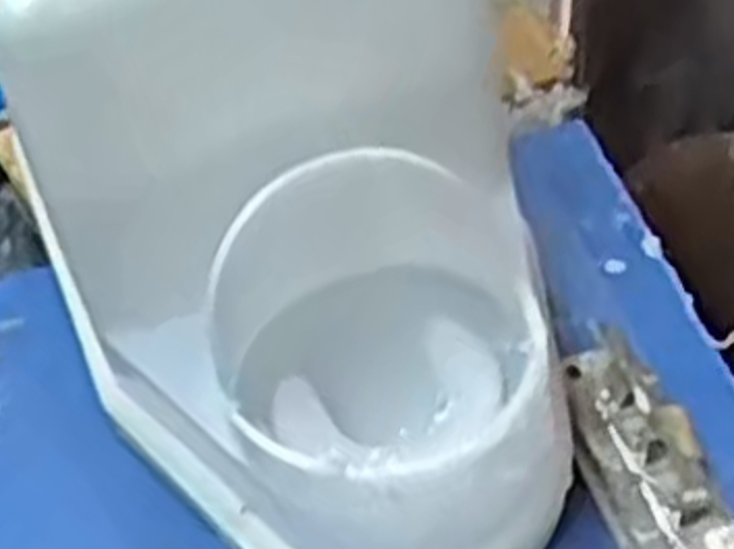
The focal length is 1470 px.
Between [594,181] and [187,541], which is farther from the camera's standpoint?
[594,181]

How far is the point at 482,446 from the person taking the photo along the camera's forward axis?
37.4 centimetres

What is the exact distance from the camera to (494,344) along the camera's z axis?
409mm

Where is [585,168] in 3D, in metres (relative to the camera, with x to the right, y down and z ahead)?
(0.080, -0.039, 0.529)

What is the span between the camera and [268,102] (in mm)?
385

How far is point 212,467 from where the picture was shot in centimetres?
42.0

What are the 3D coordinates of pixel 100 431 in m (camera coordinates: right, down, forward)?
(-0.082, 0.049, 0.465)

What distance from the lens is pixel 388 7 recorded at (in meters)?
0.390

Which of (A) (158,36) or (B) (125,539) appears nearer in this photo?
(A) (158,36)

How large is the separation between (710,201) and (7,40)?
2.539 ft

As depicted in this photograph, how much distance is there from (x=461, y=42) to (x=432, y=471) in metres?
0.123

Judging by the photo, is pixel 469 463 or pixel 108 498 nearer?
pixel 469 463

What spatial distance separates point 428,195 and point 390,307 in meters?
0.048

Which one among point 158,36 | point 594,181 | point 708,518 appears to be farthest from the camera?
point 594,181

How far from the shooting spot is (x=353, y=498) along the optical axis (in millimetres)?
369

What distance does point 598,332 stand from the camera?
45.0 cm

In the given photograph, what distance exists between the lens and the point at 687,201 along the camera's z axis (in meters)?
1.075

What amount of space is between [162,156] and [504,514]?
0.424ft

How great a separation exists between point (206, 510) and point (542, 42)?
0.245 m

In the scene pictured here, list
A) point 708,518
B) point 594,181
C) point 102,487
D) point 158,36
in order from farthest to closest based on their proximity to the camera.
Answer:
point 594,181 > point 102,487 > point 708,518 > point 158,36

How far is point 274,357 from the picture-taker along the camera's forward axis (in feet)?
1.385

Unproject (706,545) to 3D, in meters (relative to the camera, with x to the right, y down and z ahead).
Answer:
(0.094, 0.076, 0.406)

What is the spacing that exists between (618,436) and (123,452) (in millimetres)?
151
